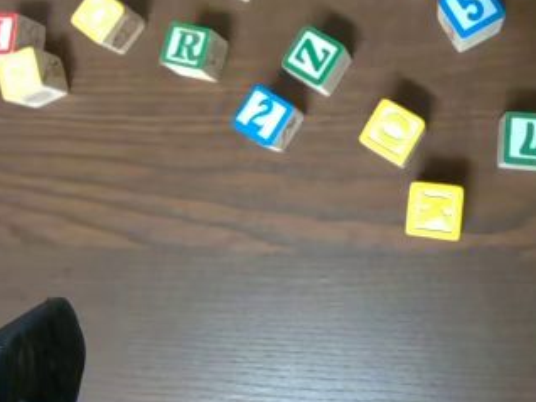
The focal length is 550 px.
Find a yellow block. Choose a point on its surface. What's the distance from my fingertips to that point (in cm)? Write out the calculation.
Where the fingertips would meet: pixel (337, 326), depth ~ 9.5 cm
Yellow block: pixel (435, 198), depth ~ 31.1 cm
Forward = object depth - fingertip depth = 31.1 - 9.5 = 21.6 cm
Right of the fingertips ~ 5.5 cm
Down from the fingertips ~ 0.7 cm
Straight-line distance = sqrt(forward**2 + right**2 + down**2) = sqrt(21.6**2 + 5.5**2 + 0.7**2) = 22.3 cm
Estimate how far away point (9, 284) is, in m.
0.382
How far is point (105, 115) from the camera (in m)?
0.388
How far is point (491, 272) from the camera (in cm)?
32.9
